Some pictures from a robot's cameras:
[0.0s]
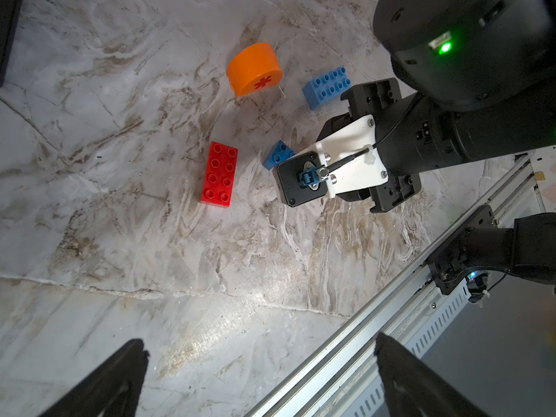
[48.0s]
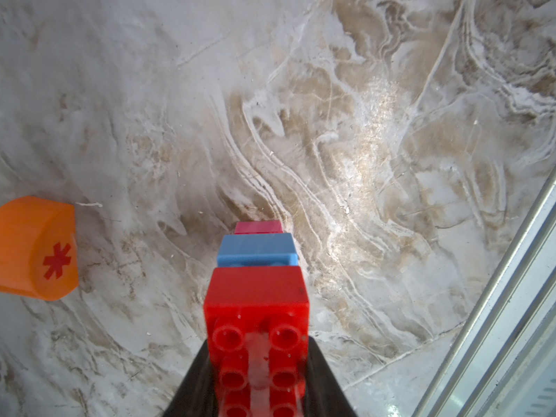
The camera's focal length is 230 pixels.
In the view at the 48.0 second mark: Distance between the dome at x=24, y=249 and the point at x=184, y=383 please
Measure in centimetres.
13.8 cm
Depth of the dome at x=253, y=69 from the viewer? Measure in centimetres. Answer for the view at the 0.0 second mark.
26.9 cm
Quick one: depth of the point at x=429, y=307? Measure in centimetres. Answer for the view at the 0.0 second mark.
40.7 cm
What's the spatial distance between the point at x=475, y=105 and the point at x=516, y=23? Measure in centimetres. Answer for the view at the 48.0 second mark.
4.0 cm
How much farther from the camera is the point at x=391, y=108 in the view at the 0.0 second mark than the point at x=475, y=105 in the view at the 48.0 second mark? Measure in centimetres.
3.9 cm
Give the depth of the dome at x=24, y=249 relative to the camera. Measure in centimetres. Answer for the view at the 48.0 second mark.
12.5 cm
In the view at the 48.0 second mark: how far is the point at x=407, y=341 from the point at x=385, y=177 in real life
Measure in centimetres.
14.3 cm
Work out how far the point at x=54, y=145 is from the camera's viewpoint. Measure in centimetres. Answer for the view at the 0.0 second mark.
20.8 cm
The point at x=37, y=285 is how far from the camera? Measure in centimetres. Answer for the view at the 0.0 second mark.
19.3 cm
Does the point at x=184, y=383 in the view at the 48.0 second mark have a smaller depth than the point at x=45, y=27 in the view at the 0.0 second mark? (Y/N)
Y
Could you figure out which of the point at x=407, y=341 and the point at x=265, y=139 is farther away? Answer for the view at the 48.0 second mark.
the point at x=407, y=341
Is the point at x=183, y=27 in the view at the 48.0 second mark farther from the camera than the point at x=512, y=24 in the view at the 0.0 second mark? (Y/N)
Y
